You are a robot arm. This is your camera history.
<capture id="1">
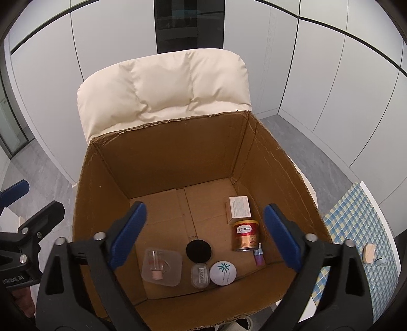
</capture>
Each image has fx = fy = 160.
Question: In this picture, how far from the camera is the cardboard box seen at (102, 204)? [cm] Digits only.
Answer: 21.8

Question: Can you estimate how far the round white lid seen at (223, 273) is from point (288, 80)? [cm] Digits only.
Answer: 150.8

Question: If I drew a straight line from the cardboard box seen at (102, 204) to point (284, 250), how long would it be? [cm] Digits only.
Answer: 26.5

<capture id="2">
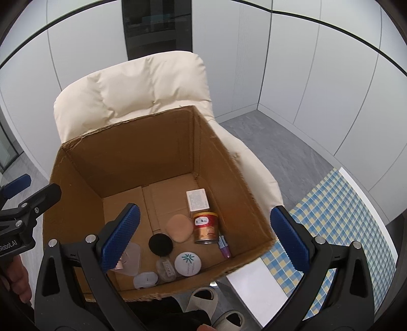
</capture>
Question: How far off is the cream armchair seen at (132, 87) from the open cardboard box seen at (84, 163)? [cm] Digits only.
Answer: 26.6

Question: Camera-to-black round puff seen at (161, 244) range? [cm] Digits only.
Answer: 30.3

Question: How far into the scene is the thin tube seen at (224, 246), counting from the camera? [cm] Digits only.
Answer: 31.0

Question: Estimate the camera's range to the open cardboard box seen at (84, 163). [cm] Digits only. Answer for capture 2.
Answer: 27.0

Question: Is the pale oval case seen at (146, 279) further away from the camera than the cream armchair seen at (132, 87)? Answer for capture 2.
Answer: no

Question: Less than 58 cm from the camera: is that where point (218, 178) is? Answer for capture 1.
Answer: yes

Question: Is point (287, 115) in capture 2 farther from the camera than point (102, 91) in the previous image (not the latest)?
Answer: yes

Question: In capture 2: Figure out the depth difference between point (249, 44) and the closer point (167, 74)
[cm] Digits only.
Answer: 49.7

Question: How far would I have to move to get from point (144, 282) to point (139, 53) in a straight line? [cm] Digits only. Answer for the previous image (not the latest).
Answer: 83.1

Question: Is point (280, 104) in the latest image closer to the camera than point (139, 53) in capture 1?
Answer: no

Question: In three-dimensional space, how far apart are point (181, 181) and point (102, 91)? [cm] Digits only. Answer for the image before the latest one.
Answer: 31.6

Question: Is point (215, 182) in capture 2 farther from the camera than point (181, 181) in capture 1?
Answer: no

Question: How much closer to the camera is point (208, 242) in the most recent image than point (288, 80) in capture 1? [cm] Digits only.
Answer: 84.1

